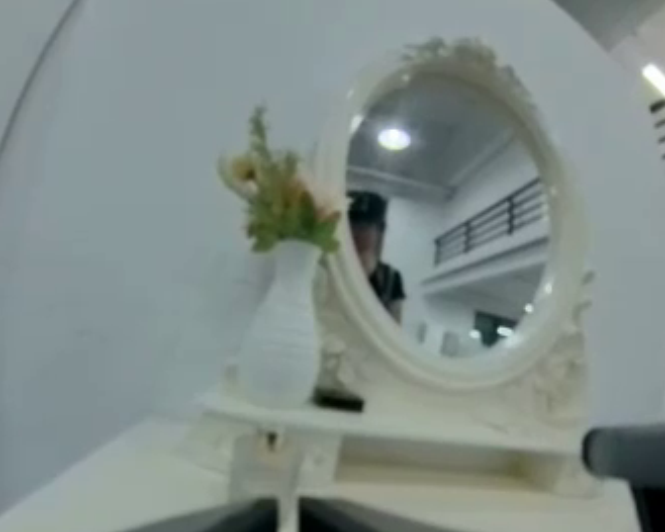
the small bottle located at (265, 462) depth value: 8.7 in.
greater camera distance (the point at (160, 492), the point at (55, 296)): The point at (55, 296).
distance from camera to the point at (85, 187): 19.2 in.
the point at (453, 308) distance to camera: 20.7 in.
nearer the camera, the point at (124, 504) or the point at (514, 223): The point at (124, 504).
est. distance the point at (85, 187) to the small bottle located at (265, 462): 23.5 in.
